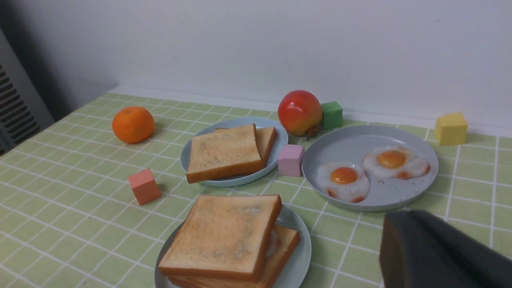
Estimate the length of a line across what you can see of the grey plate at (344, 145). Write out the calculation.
Actual size ≈ 18.5 cm
Edge pixels: (302, 168), (438, 168)
Apparent size = 438 − 302 = 136 px
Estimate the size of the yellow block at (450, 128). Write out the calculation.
Actual size ≈ 4.6 cm
Edge pixels: (450, 113), (451, 144)
Apparent size = √((451 − 450)² + (144 − 113)²) = 31 px
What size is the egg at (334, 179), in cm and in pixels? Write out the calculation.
Actual size ≈ 7.4 cm
Edge pixels: (316, 177), (369, 185)
Apparent size = √((369 − 316)² + (185 − 177)²) = 54 px
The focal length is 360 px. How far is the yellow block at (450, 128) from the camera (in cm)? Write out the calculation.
Depth = focal length × actual size ÷ apparent size = 360 × 4.6 ÷ 31 = 53.4 cm
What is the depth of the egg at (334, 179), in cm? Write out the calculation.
Depth = focal length × actual size ÷ apparent size = 360 × 7.4 ÷ 54 = 49.3 cm
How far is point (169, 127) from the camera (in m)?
0.745
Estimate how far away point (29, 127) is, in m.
1.025
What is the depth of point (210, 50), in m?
0.758
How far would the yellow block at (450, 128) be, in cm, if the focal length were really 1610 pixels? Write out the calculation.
Depth = focal length × actual size ÷ apparent size = 1610 × 4.6 ÷ 31 = 238.9 cm
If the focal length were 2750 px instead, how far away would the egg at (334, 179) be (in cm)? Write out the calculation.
Depth = focal length × actual size ÷ apparent size = 2750 × 7.4 ÷ 54 = 376.9 cm
